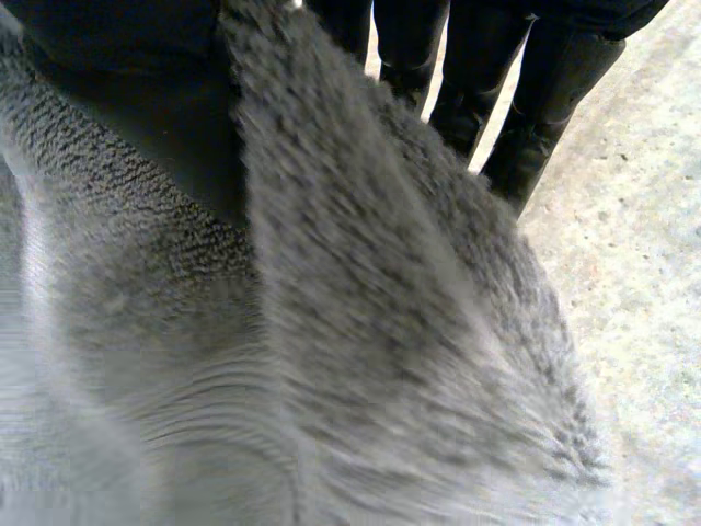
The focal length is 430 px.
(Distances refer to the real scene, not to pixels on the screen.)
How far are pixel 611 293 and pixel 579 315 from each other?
4.8cm

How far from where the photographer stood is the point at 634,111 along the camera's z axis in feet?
1.825

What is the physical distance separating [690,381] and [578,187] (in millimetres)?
273

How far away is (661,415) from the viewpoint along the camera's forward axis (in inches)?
20.81

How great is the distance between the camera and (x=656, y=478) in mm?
528

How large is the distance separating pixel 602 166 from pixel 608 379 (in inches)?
11.13

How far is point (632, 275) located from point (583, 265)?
2.27 inches

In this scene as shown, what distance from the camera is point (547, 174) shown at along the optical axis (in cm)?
60.9

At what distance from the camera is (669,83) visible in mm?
537

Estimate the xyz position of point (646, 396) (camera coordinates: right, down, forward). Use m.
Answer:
(0.377, 0.172, 0.537)

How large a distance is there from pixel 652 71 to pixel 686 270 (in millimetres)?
256

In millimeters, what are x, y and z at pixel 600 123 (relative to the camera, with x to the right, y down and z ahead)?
(343, -183, 577)

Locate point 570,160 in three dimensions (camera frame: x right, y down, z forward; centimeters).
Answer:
(31.0, -13.7, 59.4)

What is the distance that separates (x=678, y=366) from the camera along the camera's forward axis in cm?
52.1

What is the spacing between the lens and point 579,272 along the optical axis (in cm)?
58.3

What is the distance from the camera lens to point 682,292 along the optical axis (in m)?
0.522

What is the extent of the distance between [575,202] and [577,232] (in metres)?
0.042

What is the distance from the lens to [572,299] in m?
0.587
